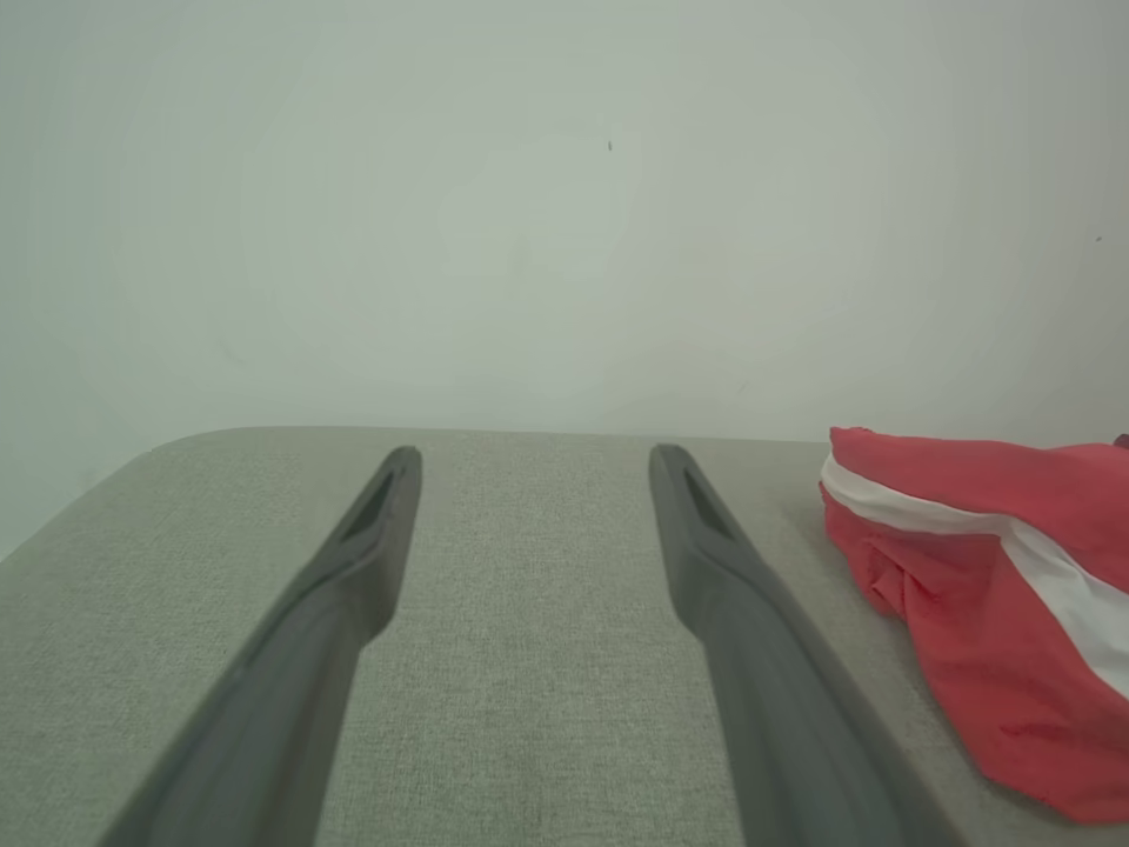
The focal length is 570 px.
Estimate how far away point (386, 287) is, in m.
0.609
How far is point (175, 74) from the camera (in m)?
0.527
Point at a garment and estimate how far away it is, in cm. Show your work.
Pixel: (1046, 600)
Edge pixels: (1024, 794), (1046, 449)
Size in pixels = sqrt((1046 - 1024)**2 + (794 - 449)**2) = 346 px
Actual size ~ 14.1 cm
Depth = focal length * actual size / size in pixels = 570 * 14.1 / 346 = 23.2 cm
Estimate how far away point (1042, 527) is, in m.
0.229
